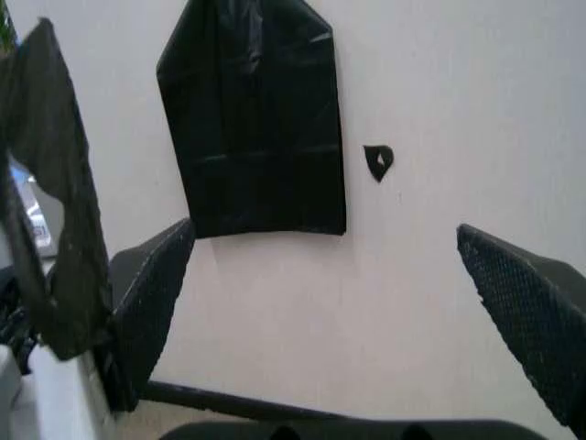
Measured from the camera, the farther of pixel (188, 414) and pixel (170, 214) is pixel (188, 414).
Seen from the camera, pixel (179, 321) lies at a depth of 745 mm.
A straight line from pixel (188, 414) to pixel (179, 321) would be 218 mm long.
Pixel (20, 28) appears at a camera distance of 623 mm.
From the look of it, pixel (92, 139) is 657 mm from the camera.
Pixel (108, 218) sits 714 mm from the camera.
Going straight from pixel (92, 139) to pixel (170, 214) covers 220 mm.
A straight line from pixel (20, 28) to pixel (108, 218) would be 341 mm long.
